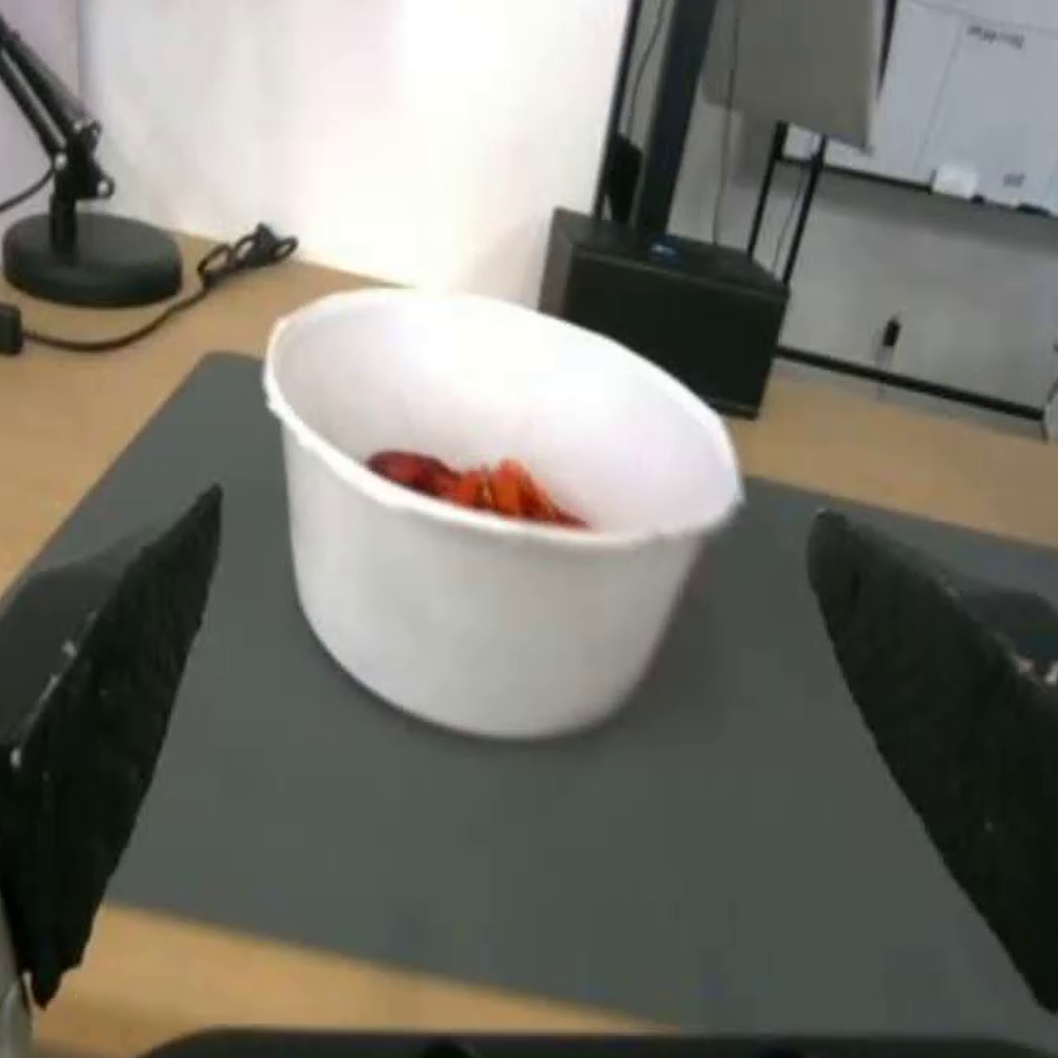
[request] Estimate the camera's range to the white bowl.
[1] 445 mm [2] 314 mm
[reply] 2
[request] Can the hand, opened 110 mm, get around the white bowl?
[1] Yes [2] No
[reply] 2
